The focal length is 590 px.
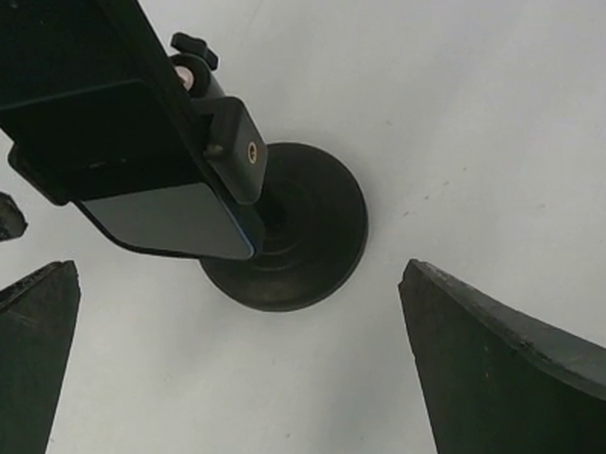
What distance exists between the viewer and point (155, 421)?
36.5 centimetres

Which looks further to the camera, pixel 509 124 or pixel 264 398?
pixel 509 124

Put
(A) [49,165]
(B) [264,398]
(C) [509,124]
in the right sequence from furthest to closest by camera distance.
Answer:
(C) [509,124]
(B) [264,398]
(A) [49,165]

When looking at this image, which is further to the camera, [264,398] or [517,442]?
[264,398]

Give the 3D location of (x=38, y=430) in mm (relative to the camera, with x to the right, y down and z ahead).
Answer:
(-55, 42, 119)

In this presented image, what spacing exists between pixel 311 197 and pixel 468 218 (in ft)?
0.317

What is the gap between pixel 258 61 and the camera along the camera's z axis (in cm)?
44.3

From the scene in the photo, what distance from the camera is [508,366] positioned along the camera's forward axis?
3.72 inches

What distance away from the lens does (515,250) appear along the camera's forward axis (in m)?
0.361

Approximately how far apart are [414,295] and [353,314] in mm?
223

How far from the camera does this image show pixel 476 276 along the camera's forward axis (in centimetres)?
36.0

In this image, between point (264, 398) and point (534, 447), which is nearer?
point (534, 447)

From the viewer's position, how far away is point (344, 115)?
41.3 centimetres

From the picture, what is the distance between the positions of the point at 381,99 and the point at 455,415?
12.61 inches

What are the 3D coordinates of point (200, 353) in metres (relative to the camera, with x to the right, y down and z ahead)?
(-0.065, 0.080, 0.374)

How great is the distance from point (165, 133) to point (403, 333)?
0.711 feet

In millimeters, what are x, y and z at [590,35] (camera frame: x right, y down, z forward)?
(186, -125, 399)

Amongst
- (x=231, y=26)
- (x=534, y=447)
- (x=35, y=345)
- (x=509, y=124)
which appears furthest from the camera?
(x=231, y=26)

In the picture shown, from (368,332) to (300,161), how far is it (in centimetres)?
11.6

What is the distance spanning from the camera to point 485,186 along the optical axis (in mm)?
378

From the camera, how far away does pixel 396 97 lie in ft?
1.347

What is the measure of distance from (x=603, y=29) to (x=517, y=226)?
0.149 metres

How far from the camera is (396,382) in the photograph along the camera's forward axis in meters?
0.348
